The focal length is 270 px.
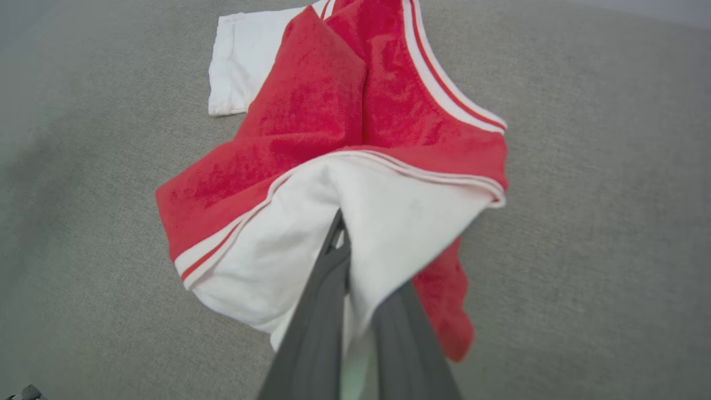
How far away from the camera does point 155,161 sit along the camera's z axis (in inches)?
8.58

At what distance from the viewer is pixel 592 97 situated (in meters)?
0.193

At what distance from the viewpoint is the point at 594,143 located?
17.8 centimetres

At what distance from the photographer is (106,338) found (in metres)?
0.181

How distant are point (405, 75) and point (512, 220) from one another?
12.8 cm

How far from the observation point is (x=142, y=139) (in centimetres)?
22.9

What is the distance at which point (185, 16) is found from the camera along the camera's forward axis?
0.982ft

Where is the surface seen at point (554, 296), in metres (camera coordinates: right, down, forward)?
(0.111, 0.056, 0.147)

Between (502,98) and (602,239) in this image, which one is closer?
(602,239)

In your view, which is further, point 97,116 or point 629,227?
point 97,116

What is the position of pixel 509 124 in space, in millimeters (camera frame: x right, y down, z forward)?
(110, -51, 190)

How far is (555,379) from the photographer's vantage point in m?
0.135

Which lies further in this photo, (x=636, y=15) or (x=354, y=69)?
(x=636, y=15)

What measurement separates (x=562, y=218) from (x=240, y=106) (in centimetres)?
24.5

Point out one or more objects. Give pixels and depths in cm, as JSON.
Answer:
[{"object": "garment", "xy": [333, 128], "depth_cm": 17.4}]

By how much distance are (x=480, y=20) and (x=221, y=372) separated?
1.126 ft

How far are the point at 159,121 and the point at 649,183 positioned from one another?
0.370 m

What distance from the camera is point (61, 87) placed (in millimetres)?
281
